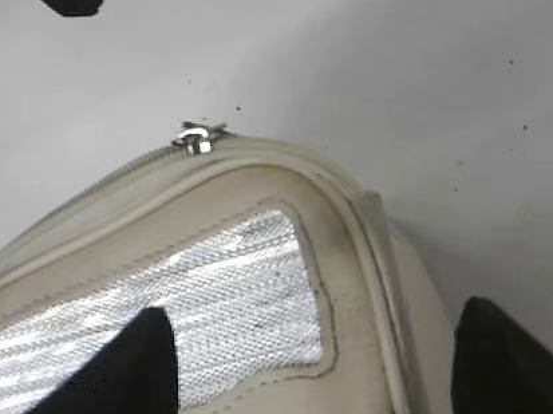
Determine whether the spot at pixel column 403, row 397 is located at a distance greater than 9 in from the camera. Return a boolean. false
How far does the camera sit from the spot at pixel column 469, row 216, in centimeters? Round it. Around 27 cm.
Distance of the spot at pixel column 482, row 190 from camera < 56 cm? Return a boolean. true
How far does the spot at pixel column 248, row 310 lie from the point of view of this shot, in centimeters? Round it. Approximately 15 cm.
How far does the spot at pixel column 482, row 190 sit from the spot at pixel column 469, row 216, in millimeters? Around 12 mm.
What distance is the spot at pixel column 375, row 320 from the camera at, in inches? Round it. 5 in from the camera.
